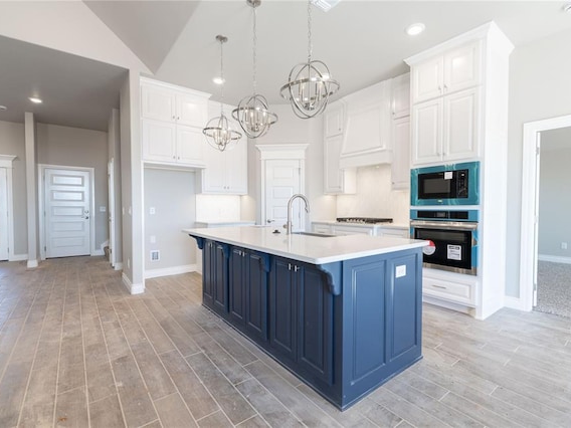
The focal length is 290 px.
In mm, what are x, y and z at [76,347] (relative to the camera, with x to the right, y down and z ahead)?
(-1809, 1160, 2591)

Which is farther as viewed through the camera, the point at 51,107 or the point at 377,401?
the point at 51,107

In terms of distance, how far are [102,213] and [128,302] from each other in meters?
4.77

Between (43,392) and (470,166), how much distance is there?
4091 mm

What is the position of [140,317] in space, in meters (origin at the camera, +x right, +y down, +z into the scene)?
(-1.58, 1.14, 3.23)

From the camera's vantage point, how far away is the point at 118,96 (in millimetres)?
5199

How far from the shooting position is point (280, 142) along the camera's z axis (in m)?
5.36

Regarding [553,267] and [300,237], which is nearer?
[300,237]

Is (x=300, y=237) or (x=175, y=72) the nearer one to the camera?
(x=300, y=237)

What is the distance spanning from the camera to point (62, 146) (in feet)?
23.1

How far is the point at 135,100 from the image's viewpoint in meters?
4.12

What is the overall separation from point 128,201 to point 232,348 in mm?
3005

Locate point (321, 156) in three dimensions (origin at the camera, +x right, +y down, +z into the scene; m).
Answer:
(0.68, -1.08, 5.37)

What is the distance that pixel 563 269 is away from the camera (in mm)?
5063

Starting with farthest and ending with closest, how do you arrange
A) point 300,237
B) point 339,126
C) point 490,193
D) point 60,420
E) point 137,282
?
point 339,126 → point 137,282 → point 490,193 → point 300,237 → point 60,420

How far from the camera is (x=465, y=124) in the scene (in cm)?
302

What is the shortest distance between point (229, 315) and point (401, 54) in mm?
3626

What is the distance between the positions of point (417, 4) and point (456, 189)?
1.87m

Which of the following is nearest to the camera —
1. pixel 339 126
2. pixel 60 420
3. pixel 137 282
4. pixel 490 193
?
pixel 60 420

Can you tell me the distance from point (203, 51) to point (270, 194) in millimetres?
2531

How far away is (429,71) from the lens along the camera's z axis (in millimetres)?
3336

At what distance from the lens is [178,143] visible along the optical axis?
4.74 metres

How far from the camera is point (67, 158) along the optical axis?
7080 mm
